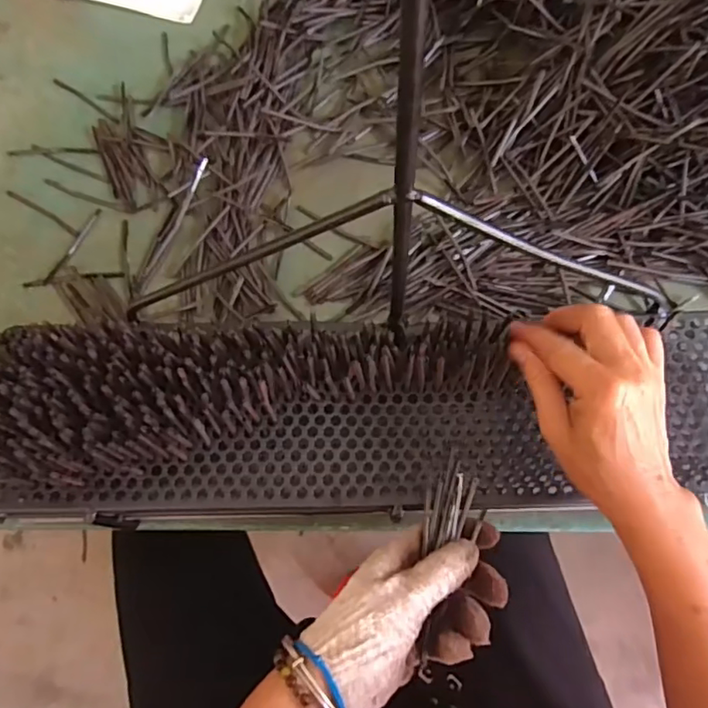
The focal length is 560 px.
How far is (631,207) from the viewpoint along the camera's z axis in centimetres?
52.5

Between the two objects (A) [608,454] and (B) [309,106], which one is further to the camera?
(B) [309,106]

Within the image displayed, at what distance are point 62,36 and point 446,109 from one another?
461 mm

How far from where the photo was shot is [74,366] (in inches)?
15.87

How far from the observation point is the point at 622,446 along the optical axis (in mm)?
310

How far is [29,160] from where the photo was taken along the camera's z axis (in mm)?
611

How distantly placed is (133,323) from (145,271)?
132 millimetres

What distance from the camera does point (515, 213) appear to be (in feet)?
1.826

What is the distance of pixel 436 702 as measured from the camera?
1.495ft

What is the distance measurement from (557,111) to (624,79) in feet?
0.221

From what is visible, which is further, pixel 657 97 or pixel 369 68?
pixel 369 68

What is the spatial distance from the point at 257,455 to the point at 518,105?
432 mm

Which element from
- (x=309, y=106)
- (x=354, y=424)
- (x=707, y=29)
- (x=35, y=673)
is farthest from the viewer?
(x=35, y=673)

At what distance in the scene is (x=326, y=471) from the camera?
15.85 inches

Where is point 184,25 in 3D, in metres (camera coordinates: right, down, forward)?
(-0.199, -0.387, 0.676)

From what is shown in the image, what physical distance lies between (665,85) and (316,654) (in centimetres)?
56.1

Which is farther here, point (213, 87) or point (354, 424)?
point (213, 87)

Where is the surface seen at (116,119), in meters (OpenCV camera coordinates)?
(-0.259, -0.256, 0.630)

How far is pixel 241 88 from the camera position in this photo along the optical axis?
621 mm

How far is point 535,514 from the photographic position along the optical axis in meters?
0.461

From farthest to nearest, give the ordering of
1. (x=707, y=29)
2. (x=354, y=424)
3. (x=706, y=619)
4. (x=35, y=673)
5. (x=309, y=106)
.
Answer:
(x=35, y=673) > (x=309, y=106) > (x=707, y=29) > (x=354, y=424) > (x=706, y=619)

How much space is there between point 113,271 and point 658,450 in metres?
0.498

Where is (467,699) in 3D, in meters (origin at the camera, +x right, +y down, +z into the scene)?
(0.092, 0.280, 0.447)
